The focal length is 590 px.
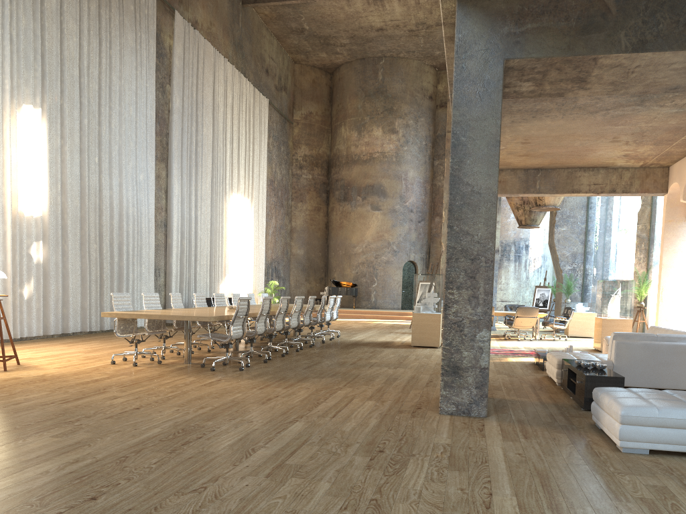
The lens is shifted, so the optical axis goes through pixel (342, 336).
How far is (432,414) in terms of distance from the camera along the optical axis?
5.59 metres

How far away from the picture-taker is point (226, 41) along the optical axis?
1984 cm

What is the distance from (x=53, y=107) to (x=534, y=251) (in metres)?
20.0

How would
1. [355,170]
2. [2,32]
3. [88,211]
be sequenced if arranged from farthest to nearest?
[355,170]
[88,211]
[2,32]

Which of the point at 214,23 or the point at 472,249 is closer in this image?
the point at 472,249

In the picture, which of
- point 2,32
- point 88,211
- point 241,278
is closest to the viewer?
point 2,32

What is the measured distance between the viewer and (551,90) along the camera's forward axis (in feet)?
19.8

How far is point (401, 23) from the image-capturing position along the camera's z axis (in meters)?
22.9

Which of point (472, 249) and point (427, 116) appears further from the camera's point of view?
point (427, 116)

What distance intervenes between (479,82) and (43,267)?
9.59m

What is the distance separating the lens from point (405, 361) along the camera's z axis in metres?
9.79

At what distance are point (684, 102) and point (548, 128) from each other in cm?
198

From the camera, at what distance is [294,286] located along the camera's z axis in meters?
28.1

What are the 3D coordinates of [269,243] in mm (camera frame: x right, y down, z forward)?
(-3109, -3928, 24955)

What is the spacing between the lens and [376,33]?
23.9 metres

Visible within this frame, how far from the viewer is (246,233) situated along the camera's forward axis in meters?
21.9

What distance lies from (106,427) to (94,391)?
68.8 inches

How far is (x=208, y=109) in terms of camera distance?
60.1 ft

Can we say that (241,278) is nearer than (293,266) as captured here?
Yes

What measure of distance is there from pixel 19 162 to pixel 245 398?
786cm

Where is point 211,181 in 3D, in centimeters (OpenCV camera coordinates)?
(-422, -497, 1889)

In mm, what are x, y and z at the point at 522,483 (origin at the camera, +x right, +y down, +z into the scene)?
(1101, 904, 3618)

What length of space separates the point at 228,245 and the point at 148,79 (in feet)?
21.0
